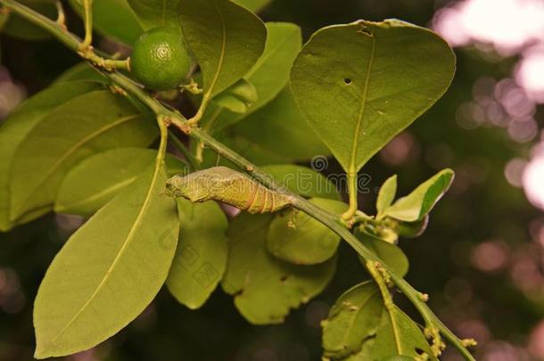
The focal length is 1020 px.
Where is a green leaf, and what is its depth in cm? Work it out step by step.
Pixel: (107, 270)
Edges: (41, 357), (166, 174)
Size in pixels = √((166 − 41)² + (357 − 174)²) = 222 px
True size ≈ 5.4 cm
Depth = focal length × true size / size in pixels = 1020 × 5.4 / 222 = 24.8 cm
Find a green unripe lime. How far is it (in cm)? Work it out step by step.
Pixel: (160, 59)
Edges: (160, 89), (161, 27)
Size in pixels = √((161 − 160)² + (89 − 27)²) = 62 px
True size ≈ 1.6 cm
Depth = focal length × true size / size in pixels = 1020 × 1.6 / 62 = 26.3 cm
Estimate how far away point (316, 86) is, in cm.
26.0
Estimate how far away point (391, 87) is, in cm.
25.6
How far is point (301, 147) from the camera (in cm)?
31.4
